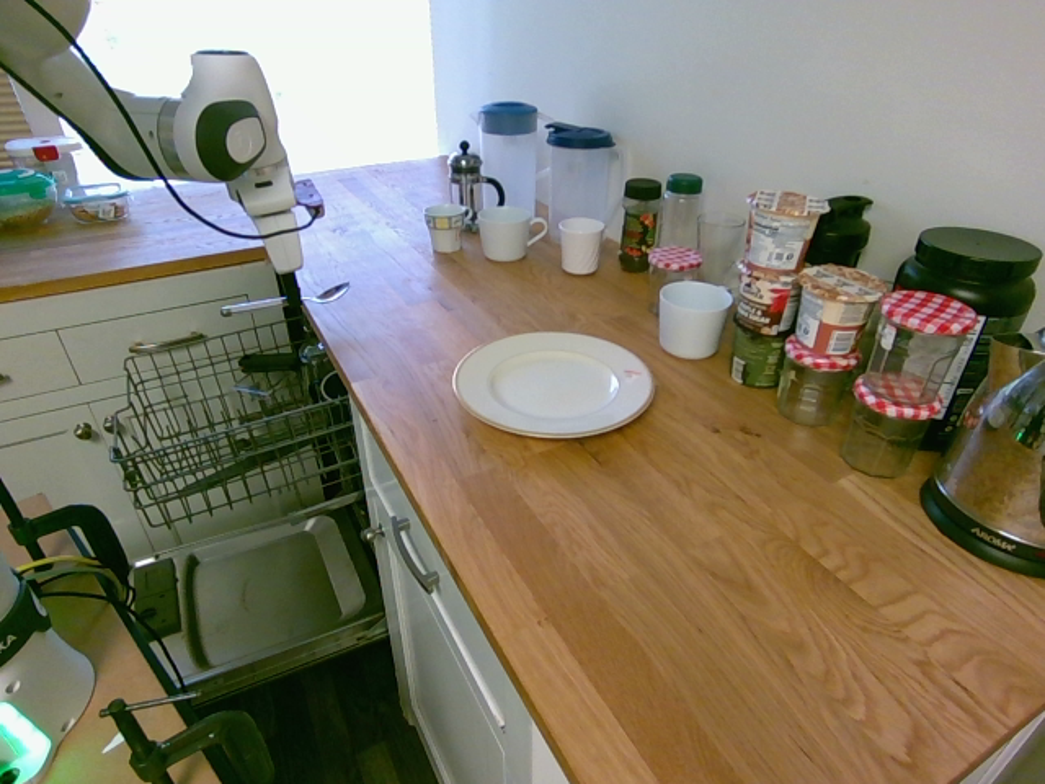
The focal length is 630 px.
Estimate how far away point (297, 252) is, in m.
0.836
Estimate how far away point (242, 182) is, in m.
0.811
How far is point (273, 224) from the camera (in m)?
0.810
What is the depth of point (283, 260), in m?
0.832
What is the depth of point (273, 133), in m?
0.808
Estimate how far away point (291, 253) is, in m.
0.833
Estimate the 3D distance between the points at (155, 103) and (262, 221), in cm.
16.4
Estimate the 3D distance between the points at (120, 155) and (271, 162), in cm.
16.8
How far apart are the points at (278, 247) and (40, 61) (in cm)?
30.1
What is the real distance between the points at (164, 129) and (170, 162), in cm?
3.4
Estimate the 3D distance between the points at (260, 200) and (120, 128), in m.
0.159
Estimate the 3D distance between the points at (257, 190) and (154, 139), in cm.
12.8
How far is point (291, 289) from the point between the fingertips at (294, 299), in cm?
2.8
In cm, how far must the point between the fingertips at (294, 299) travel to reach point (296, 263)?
14.6
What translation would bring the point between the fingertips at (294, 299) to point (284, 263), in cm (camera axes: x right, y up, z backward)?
3.8, 2.7, 14.1
